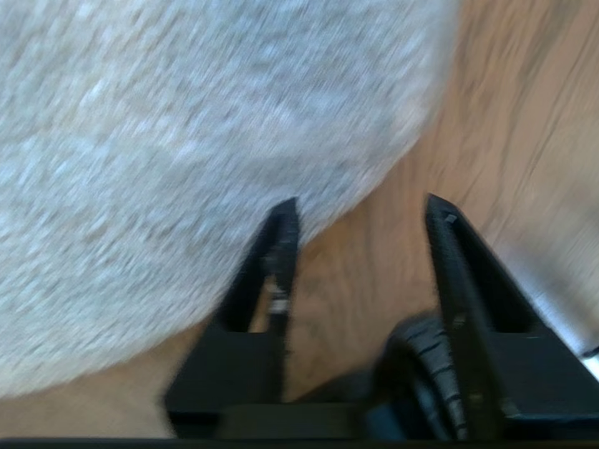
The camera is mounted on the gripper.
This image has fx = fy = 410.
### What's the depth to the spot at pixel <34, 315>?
~7 inches.

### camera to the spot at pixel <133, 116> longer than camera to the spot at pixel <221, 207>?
No.

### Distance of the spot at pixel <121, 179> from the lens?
~6 inches.

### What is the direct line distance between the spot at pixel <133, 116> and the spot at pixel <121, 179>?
~1 inch.

